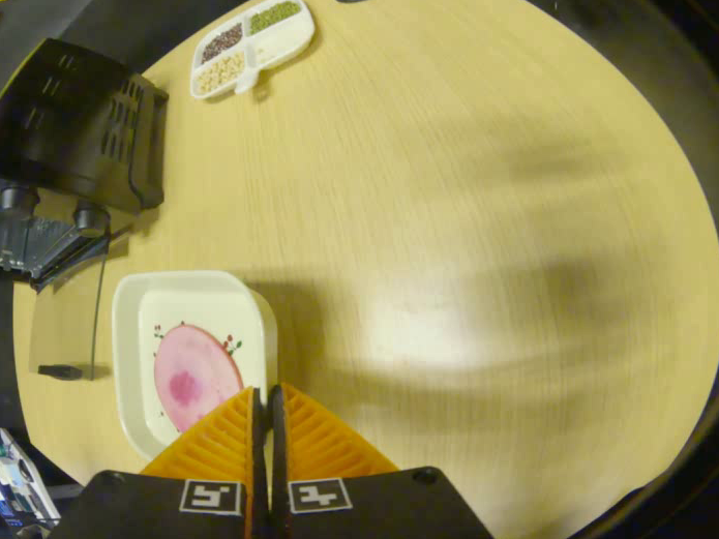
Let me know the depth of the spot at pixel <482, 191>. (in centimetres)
17.8
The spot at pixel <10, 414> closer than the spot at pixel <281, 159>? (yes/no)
no
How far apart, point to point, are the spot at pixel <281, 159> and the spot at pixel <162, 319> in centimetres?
15.9
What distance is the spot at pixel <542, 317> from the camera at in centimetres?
15.6
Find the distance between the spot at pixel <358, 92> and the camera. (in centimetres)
21.5
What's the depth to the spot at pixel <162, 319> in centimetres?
19.8
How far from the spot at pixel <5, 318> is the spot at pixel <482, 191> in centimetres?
139.0
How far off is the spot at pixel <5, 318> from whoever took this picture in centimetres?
64.7
